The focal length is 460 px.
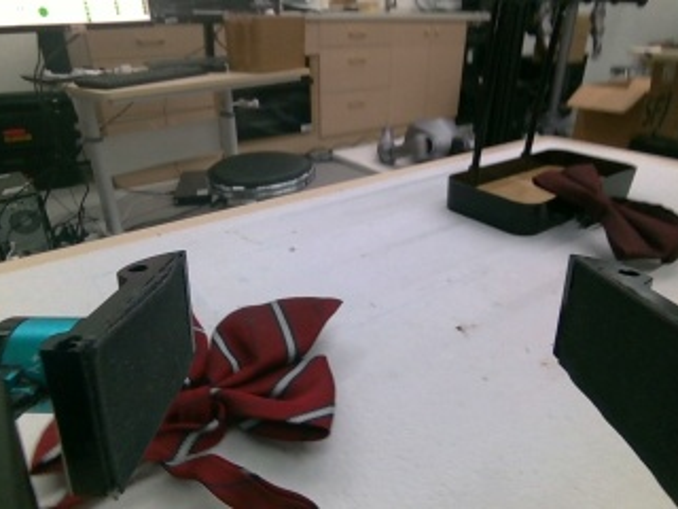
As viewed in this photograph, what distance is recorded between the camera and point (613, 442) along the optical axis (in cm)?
20.6

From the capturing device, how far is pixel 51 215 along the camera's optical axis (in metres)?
1.99

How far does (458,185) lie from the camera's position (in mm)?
431

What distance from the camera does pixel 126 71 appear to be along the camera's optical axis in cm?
151.6

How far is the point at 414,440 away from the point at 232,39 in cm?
165.3

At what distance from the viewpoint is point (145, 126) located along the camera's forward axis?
1985mm

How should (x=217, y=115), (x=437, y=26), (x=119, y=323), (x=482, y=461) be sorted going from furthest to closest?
(x=437, y=26), (x=217, y=115), (x=482, y=461), (x=119, y=323)

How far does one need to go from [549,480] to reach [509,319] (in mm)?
115

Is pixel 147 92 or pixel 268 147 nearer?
pixel 147 92

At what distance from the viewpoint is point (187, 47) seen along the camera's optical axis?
2.29 metres

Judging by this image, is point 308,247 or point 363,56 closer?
point 308,247

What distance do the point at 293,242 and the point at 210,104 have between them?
1.88m

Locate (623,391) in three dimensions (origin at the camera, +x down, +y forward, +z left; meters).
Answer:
(0.024, 0.081, -0.050)

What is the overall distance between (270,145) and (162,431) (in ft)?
8.64

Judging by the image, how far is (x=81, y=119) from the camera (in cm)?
159.6

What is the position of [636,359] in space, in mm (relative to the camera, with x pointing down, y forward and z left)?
(18, 78, -50)

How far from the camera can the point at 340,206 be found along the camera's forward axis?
1.508 feet
